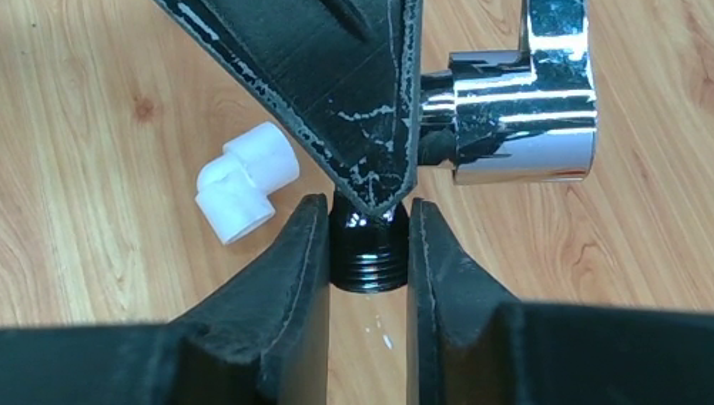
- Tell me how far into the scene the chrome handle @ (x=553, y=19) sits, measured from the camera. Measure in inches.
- Roughly 4.7 inches
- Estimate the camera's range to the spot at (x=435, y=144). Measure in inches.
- Roughly 4.9 inches
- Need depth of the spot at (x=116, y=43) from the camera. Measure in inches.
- Roughly 14.5 inches
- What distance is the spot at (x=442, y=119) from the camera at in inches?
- Roughly 4.9 inches
